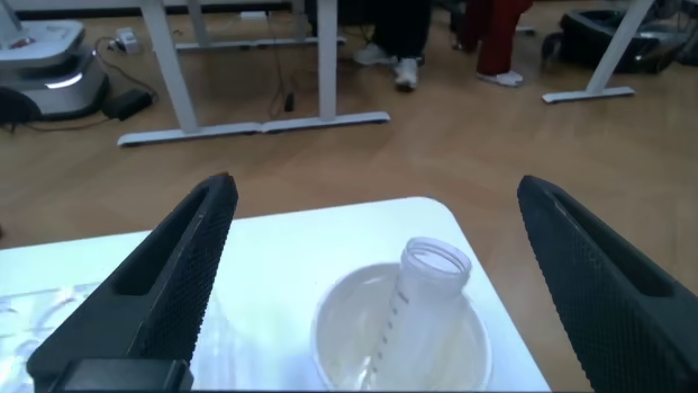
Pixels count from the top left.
Do you think the point at column 278, row 368 or the point at column 192, row 128 is closer to the camera? Answer: The point at column 278, row 368
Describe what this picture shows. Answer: Between two black gripper fingers, a clear bottle leans in a white bowl on a white table, with a brown floor, table legs and people's feet in the background.
What depth would a depth sensor at the camera report for the point at column 134, row 38? Answer: Approximately 2.20 m
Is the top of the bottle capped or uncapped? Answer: Uncapped
Which has the lower depth value, the plastic bottle near column 400, row 332 or the point at column 663, row 140? Answer: The plastic bottle near column 400, row 332
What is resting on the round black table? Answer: The table is actually white with straight edges, and a round white bowl with a clear bottle in it is resting on it.
